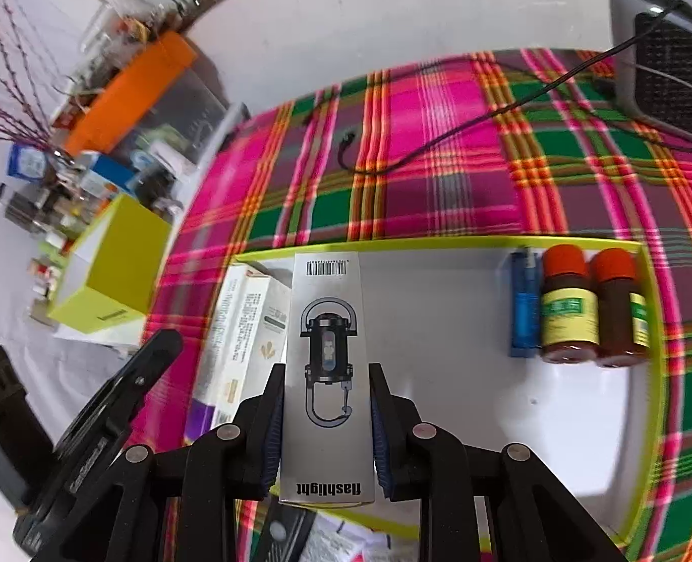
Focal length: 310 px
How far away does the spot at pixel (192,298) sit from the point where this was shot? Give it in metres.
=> The camera is 0.298 metres from the spot at pixel (192,298).
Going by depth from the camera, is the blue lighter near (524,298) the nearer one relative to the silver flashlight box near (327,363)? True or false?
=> false
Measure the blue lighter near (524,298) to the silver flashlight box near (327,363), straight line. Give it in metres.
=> ~0.103 metres
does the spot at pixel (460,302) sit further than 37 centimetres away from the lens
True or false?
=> false
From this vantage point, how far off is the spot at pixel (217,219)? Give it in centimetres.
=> It's 34.1 centimetres away.
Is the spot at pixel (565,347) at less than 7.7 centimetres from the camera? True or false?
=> false
